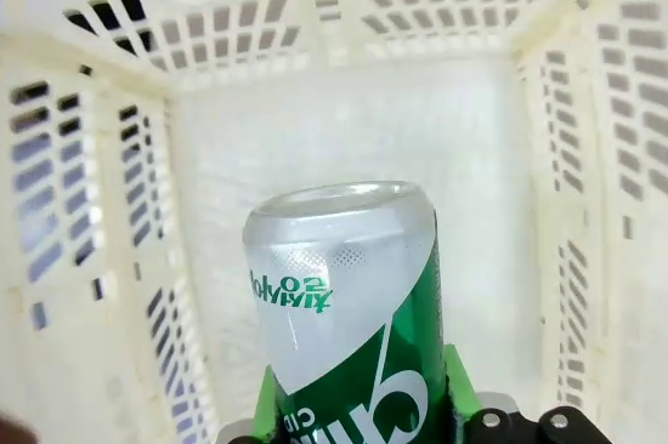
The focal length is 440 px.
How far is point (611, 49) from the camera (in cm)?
14.7
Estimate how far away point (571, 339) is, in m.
0.235
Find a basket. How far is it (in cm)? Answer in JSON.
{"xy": [135, 96], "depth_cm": 21.6}
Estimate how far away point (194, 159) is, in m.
0.275
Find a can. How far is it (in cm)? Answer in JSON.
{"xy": [343, 256], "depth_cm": 9.6}
